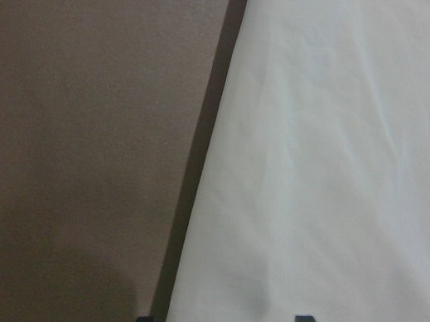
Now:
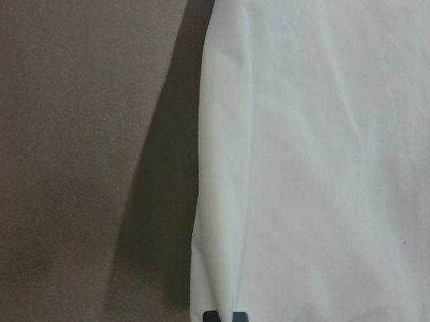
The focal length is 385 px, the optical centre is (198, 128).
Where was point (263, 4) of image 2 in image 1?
[299, 17]
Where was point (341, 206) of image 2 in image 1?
[377, 224]
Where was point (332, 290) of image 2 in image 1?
[370, 311]
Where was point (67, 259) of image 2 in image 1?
[109, 282]
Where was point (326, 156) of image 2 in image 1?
[362, 172]
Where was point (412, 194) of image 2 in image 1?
out of view
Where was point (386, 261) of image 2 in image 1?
[421, 280]
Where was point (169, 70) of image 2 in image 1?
[208, 85]
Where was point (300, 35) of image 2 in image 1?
[335, 48]
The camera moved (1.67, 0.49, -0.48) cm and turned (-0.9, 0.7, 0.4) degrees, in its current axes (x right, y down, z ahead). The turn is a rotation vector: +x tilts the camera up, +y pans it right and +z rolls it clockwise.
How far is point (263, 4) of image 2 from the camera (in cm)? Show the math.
Same point in image 1: (299, 17)
Lens distortion: small
Without the rotation = (299, 17) rotated by (0.9, -0.7, -0.4) degrees = (294, 10)
Disparity in x = 294 - 263 = 31 px
Pixels from centre = 294 - 198 = 96 px
Depth = (focal length × move right - pixels from centre × move ahead) / disparity = (385 × 1.67 - 96 × (-0.48)) / 31 = (642.95 - (-46.08)) / 31 = 689.03 / 31 = 22.2 cm
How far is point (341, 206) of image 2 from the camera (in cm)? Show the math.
Same point in image 1: (377, 224)
Lens distortion: small
Without the rotation = (377, 224) rotated by (0.9, -0.7, -0.4) degrees = (371, 216)
Disparity in x = 371 - 341 = 30 px
Pixels from centre = 371 - 198 = 173 px
Depth = (focal length × move right - pixels from centre × move ahead) / disparity = (385 × 1.67 - 173 × (-0.48)) / 30 = (642.95 - (-83.04)) / 30 = 725.99 / 30 = 24.2 cm
